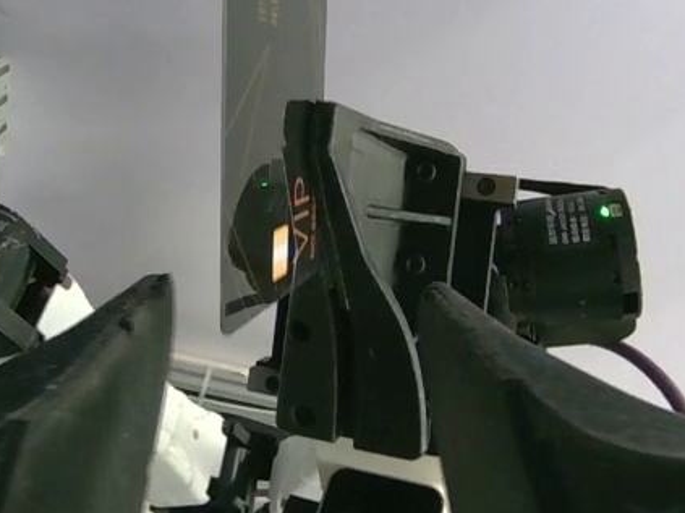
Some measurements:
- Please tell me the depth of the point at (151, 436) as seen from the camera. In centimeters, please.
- 12.9 centimetres
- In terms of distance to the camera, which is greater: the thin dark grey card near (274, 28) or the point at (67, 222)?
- The point at (67, 222)
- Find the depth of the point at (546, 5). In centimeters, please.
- 57.7 centimetres
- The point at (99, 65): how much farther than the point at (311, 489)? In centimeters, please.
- 34.0 centimetres
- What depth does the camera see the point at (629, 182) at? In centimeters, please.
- 65.2 centimetres
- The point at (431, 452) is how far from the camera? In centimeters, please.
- 23.1 centimetres
